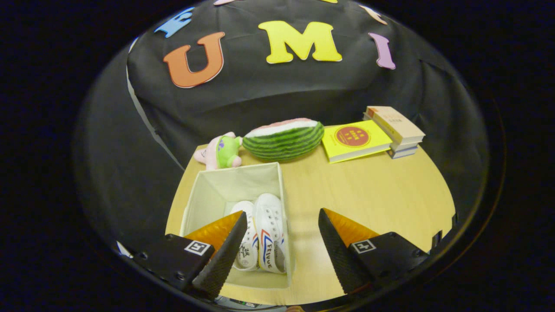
The watermelon-slice cushion near 284,138 lies at roughly 414 millimetres from the camera.
Comparing the open cream fabric storage box near 208,190 with the yellow book near 355,139, the nearer to the camera is the open cream fabric storage box.
The actual length of the watermelon-slice cushion near 284,138 is close to 283 millimetres.
